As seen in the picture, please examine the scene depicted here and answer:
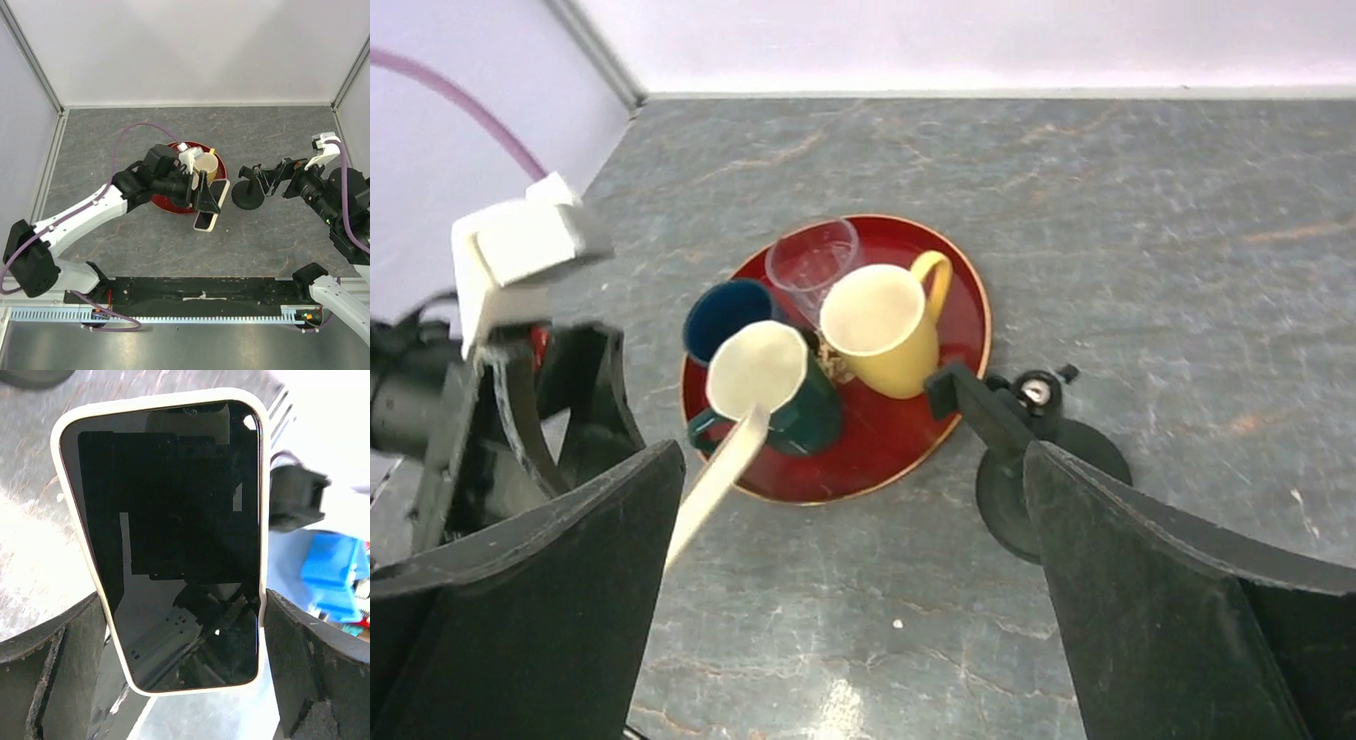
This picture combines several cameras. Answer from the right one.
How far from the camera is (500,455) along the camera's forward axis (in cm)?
24.1

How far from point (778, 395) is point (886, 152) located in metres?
0.381

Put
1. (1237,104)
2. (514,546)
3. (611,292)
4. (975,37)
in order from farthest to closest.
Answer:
1. (611,292)
2. (975,37)
3. (1237,104)
4. (514,546)

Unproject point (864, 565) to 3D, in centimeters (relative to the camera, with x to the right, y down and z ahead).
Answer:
(0.3, 15.3, 47.2)

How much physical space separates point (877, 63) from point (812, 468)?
0.512 metres

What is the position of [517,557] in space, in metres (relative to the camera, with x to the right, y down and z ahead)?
(-0.046, 0.025, 0.080)

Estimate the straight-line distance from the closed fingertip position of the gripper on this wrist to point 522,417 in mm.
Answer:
157

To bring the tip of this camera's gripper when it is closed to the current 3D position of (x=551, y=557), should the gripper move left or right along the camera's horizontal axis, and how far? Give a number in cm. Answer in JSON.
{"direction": "left", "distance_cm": 4.3}

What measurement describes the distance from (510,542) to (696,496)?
17.8 cm

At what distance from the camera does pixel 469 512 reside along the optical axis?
0.238 m

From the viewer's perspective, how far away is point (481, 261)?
0.796 feet

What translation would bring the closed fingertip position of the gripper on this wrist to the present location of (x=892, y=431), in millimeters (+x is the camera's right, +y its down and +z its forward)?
(29, 31, 366)

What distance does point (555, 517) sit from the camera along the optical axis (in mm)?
96

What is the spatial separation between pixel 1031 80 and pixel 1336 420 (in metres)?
0.462

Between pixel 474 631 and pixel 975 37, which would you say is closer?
pixel 474 631

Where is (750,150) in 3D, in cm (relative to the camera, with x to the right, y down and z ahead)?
(-14.0, -28.3, 77.0)

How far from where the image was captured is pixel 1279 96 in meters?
0.554

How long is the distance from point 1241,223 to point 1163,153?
107 mm

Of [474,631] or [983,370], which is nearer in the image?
[474,631]

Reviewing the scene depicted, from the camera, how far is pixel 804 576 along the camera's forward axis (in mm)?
483

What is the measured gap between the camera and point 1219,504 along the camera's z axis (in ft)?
1.354

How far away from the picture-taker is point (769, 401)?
1.416 feet

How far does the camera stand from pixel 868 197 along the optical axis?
0.662m

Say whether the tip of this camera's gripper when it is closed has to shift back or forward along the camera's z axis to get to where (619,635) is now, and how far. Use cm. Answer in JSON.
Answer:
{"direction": "back", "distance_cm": 3.8}

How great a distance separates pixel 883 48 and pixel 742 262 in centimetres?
30.9

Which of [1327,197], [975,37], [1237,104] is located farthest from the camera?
[975,37]

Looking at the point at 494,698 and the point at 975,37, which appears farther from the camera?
the point at 975,37
